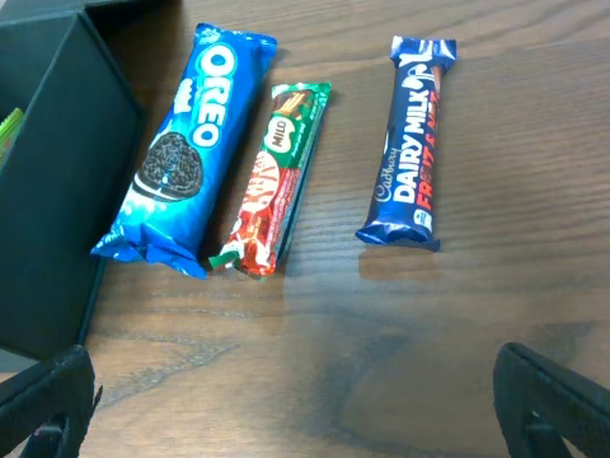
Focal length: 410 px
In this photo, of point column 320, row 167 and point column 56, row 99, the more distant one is point column 320, row 167.
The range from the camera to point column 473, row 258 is 202mm.
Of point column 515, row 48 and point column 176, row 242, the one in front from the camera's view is point column 176, row 242.
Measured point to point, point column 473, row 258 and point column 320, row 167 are 97mm apart.
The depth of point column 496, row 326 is 185mm.
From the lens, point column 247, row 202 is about 203mm away.
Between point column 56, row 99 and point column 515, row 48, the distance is 272mm.
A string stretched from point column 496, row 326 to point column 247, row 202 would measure 127mm.
